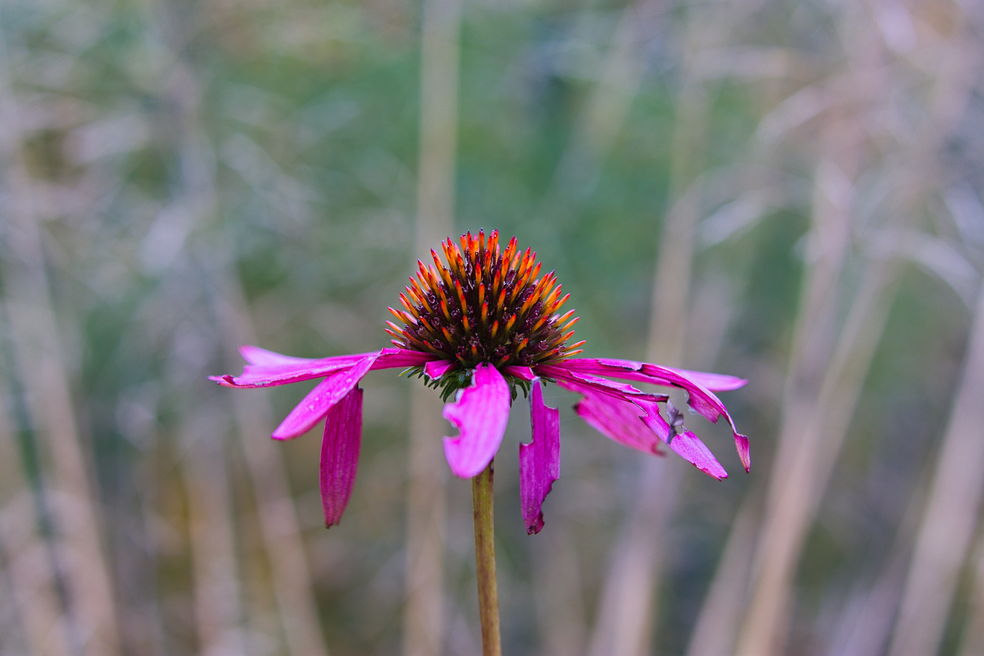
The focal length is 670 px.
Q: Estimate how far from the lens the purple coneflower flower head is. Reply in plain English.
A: From where the picture was taken, the purple coneflower flower head is about 10.0 cm away.
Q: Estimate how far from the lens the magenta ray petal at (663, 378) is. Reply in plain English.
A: From where the picture was taken, the magenta ray petal at (663, 378) is about 10.4 cm away.
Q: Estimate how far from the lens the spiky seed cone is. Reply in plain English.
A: From where the picture was taken, the spiky seed cone is about 11.4 cm away.
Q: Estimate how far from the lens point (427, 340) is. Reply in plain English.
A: From where the picture was taken, point (427, 340) is about 11.6 cm away.
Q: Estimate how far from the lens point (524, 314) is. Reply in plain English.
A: From where the picture was taken, point (524, 314) is about 12.1 cm away.
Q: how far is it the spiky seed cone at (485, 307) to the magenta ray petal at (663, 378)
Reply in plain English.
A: The actual distance between the spiky seed cone at (485, 307) and the magenta ray petal at (663, 378) is close to 3.2 cm.
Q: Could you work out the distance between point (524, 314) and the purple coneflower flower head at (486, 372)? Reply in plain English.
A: A string stretched from point (524, 314) to the purple coneflower flower head at (486, 372) would measure 2.3 cm.
